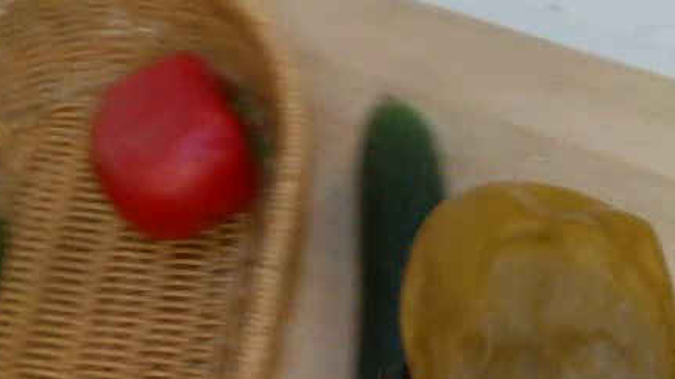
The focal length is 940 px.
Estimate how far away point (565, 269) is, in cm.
15.7
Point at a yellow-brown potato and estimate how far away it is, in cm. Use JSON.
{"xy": [541, 320], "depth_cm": 15.5}
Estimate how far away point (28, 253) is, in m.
0.438
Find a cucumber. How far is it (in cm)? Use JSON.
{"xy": [399, 164], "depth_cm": 38.5}
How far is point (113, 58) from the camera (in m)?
0.459
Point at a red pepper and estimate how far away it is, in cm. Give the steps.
Location: (173, 159)
Edges: (131, 74), (209, 225)
Size in pixels = sqrt((209 - 131)^2 + (225 - 74)^2) = 170 px
Physical size: about 6.8 cm
Depth = focal length * physical size / size in pixels = 940 * 6.8 / 170 = 37.6 cm
